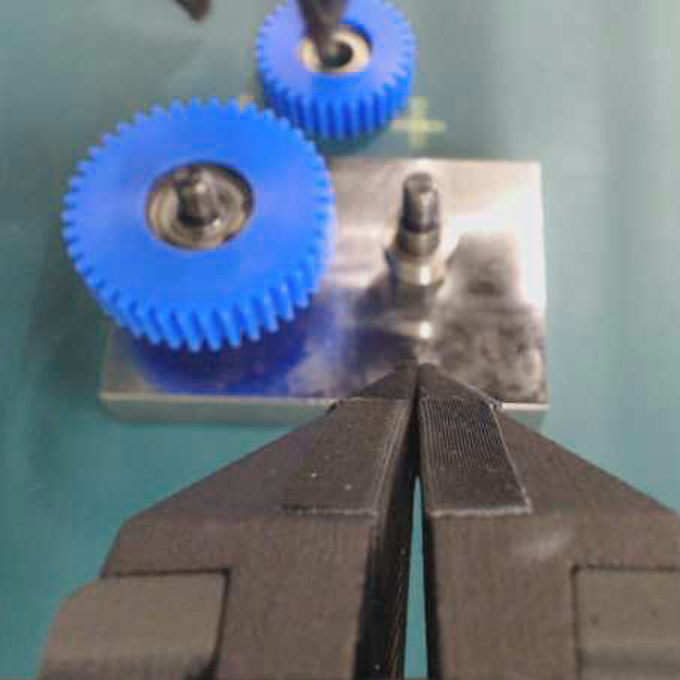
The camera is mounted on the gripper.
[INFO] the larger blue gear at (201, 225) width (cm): 7.9
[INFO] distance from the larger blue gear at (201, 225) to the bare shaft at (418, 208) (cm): 6.5
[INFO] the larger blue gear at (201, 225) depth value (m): 0.280
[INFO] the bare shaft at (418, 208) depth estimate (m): 0.269
